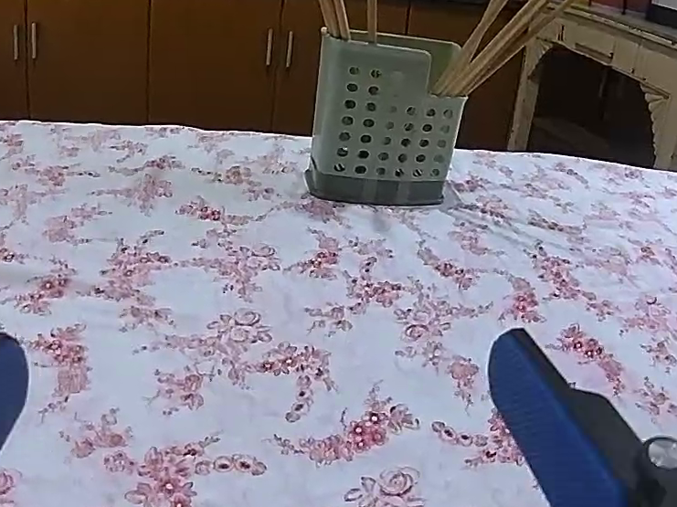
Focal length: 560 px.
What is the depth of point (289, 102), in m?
1.660
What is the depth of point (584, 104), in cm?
166.1
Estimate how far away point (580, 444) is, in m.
0.073
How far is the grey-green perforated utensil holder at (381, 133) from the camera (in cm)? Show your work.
Actual size ≈ 12.9 cm
Edges: (314, 112), (458, 128)
Apparent size = sqrt((458 - 314)^2 + (128 - 112)^2) = 145 px
Distance = focal length * actual size / apparent size = 560 * 12.9 / 145 = 49.8 cm
